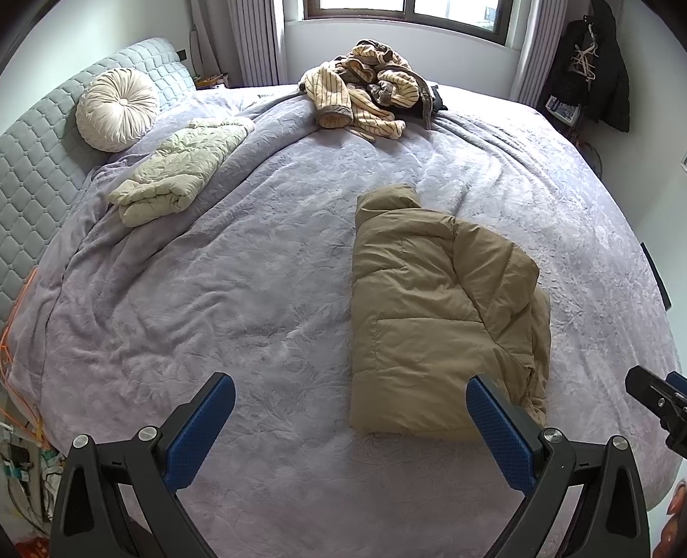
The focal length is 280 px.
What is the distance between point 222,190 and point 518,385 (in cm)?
67.1

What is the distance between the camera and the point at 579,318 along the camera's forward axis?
369 mm

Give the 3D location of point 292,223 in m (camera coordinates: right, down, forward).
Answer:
(-0.103, -0.114, 0.552)

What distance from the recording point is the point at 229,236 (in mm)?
532

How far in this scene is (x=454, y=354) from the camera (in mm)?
255

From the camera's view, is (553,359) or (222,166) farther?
(222,166)

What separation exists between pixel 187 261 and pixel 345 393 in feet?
1.305

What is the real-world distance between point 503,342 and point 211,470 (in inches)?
16.07

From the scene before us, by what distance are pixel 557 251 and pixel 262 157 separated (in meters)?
0.752

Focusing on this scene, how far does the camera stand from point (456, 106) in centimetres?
97.2

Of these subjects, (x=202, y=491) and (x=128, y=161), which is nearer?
(x=202, y=491)

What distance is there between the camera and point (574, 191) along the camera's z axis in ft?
2.184

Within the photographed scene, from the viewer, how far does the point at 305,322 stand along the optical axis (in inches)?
16.67

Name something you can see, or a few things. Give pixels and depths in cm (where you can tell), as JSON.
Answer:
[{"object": "tan puffer jacket", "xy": [436, 312], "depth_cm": 28.4}, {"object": "round cushion", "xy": [117, 108]}, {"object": "purple bedspread", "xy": [239, 276], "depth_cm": 47.8}, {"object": "folded cream quilted garment", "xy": [180, 182], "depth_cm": 47.4}]

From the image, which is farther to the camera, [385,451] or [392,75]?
[392,75]

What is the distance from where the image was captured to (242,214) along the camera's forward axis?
570 millimetres

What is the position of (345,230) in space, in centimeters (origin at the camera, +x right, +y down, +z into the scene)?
(0.4, -9.3, 53.0)

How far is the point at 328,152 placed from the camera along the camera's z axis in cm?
70.9
